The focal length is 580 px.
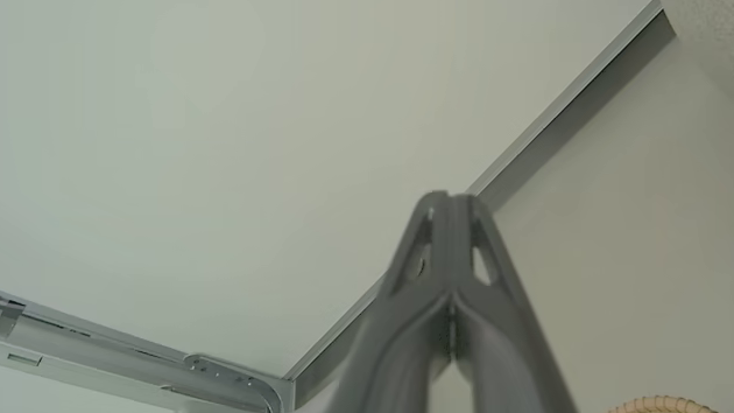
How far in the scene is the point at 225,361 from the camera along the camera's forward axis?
953 millimetres

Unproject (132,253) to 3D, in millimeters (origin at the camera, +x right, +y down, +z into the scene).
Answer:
(-310, 62, 804)

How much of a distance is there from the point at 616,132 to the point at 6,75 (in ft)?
2.324

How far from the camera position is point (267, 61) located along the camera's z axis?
0.650 meters

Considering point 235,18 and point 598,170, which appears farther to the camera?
point 598,170

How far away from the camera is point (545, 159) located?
0.793 metres

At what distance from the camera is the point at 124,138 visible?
696 millimetres

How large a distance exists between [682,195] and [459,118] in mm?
276

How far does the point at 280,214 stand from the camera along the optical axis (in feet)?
2.576

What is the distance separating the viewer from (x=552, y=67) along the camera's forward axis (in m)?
0.675

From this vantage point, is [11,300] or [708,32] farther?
[11,300]

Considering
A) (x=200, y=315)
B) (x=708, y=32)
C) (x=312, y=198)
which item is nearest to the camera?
(x=708, y=32)

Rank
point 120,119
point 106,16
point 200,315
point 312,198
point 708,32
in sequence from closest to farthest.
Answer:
point 708,32 → point 106,16 → point 120,119 → point 312,198 → point 200,315

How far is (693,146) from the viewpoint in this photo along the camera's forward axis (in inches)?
23.17

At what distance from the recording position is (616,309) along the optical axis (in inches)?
23.30

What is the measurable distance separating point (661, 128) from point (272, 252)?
53.7cm

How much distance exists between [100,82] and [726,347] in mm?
685

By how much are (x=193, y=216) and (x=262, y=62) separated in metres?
0.240

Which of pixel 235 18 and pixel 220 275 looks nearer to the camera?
pixel 235 18

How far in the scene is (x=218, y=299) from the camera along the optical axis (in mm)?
872

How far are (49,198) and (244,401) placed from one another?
417 millimetres

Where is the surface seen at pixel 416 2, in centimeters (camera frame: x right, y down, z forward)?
(5.5, -22.6, 61.7)

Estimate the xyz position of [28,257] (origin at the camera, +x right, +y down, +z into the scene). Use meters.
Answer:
(-0.438, 0.065, 0.793)
